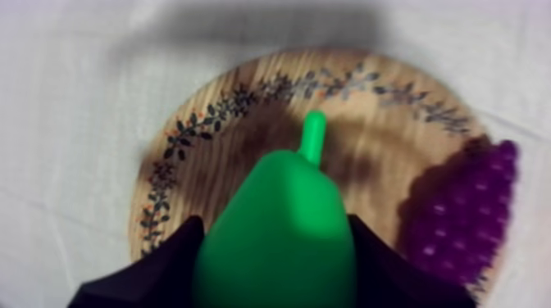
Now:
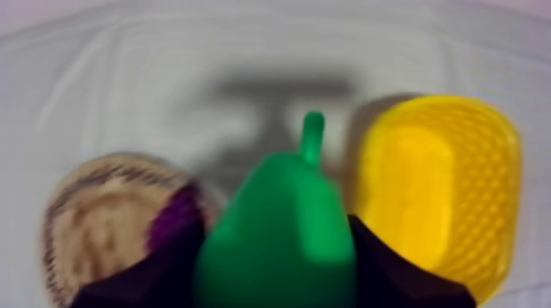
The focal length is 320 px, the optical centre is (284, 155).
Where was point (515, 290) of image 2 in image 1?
out of view
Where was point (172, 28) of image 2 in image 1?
out of view
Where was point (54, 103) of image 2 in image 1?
out of view
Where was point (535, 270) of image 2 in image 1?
out of view
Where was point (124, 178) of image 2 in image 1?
[380, 100]
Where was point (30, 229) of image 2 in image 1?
[116, 161]
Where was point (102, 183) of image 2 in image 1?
[330, 99]
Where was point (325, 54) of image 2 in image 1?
out of view
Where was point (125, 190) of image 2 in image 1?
[376, 122]
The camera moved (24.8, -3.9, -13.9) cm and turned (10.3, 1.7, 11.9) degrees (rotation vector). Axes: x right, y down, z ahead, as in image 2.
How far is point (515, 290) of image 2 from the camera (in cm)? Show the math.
In image 1: out of view, so can't triangulate
Depth by eye ≈ 36.3 cm
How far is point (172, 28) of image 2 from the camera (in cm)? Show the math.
In image 1: out of view, so can't triangulate
Depth by eye ≈ 37.2 cm
